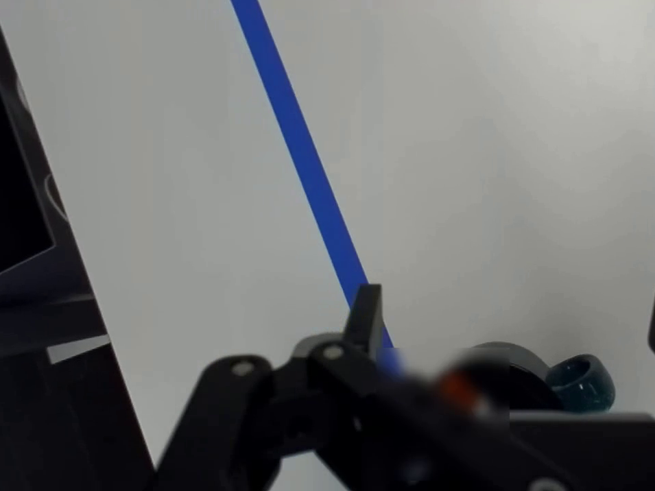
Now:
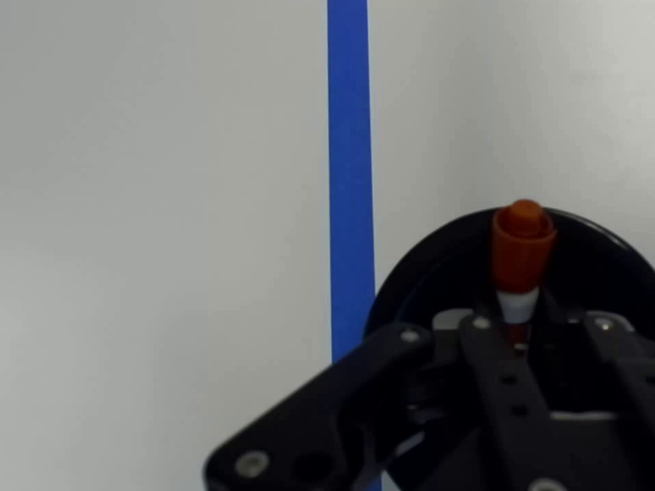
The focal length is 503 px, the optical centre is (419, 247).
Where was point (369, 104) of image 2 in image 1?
[359, 270]
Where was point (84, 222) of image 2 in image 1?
hidden
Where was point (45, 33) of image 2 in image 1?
[134, 281]
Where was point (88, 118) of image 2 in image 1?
[187, 329]
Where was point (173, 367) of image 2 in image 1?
[303, 467]
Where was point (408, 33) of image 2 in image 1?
[367, 216]
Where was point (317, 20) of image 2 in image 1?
[305, 223]
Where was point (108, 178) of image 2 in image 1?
hidden
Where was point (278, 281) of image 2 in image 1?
hidden
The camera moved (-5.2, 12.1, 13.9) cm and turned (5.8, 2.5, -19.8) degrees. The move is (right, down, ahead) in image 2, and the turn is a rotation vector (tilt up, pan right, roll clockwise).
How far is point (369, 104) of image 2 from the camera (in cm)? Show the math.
In image 1: (359, 270)
Lens distortion: small
With the camera's turn undone = (359, 270) rotated by (-5.8, -2.5, 19.8) degrees = (323, 295)
Shift in y = 295 - 104 = 191 px
Pixels from centre = 295 - 247 = 48 px
Depth = (focal length * move down - pixels from centre * move ahead) / shift = (503 * 12.1 - 48 * 13.9) / 191 = (6086.3 - 667.2) / 191 = 5419.1 / 191 = 28.4 cm
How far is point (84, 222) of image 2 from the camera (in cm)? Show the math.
In image 1: hidden, so can't triangulate
Depth ≈ 29.7 cm
